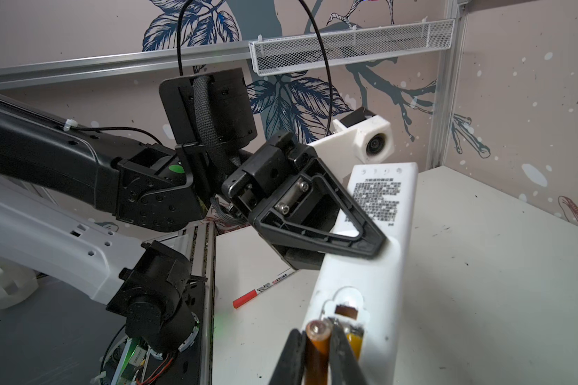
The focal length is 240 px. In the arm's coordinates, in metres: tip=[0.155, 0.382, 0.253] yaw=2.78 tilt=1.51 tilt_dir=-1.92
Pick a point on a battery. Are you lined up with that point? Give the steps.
Battery: pixel (315, 347)
Going straight down, the gripper lands at: (314, 339)
Error right in the image ≈ 0.001 m
Error up in the image ≈ -0.006 m
Image right, in the arm's axes = (cos(yaw), sin(yaw)) = (cos(2.78), sin(2.78)) = (-0.935, 0.354)
Image up, in the arm's axes = (-sin(yaw), cos(yaw)) = (-0.354, -0.935)
Move = error right × image right + error up × image up = 0.001 × (-0.935, 0.354) + (-0.006) × (-0.354, -0.935) = (0.001, 0.006) m
Goal = tip + move = (0.155, 0.382) + (0.001, 0.006) = (0.156, 0.388) m
Length of the move = √(0.001² + 0.006²) = 0.006 m
Lined up (within 0.02 m)? 0.006 < 0.02, so yes
